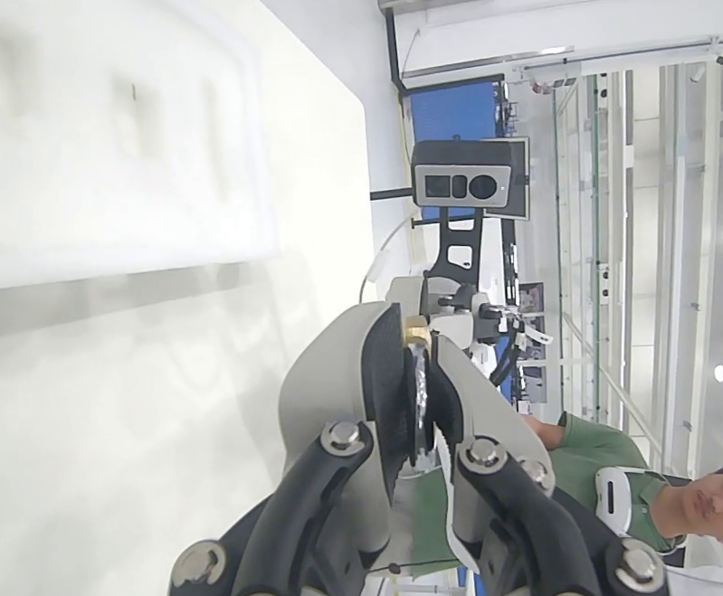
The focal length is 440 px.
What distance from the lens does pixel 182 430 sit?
37.7 cm

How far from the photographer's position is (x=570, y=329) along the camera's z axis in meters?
5.01

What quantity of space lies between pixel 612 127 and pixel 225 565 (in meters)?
5.17

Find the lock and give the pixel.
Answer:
(415, 334)

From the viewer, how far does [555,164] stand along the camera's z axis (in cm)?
453.4

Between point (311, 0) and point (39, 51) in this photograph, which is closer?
point (39, 51)

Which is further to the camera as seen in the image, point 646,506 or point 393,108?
point 393,108

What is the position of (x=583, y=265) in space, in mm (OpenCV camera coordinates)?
(2542, -388, 4746)

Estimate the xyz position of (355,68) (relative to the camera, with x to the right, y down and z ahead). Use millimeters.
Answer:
(-35, -1454, 2870)

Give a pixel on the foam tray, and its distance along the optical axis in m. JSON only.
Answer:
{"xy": [61, 79], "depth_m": 0.261}

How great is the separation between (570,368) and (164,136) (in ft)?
18.14

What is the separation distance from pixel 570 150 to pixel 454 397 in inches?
204.78

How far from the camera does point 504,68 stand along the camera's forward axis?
3214mm

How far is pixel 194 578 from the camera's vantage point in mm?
69

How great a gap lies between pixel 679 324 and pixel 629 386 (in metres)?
1.04

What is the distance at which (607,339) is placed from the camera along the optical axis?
15.660ft

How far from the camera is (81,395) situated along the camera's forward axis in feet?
0.96

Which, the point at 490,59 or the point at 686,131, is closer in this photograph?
the point at 490,59

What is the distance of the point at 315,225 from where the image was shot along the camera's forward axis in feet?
2.13
